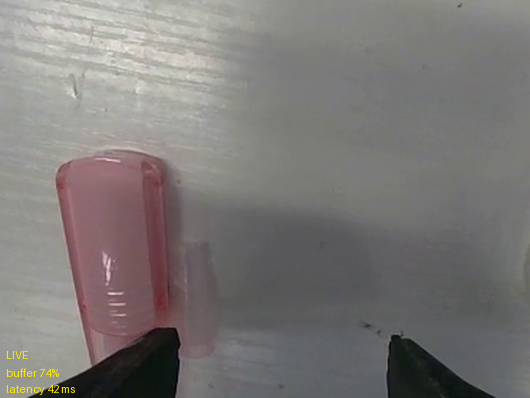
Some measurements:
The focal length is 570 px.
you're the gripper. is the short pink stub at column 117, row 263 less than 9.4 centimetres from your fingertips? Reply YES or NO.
YES
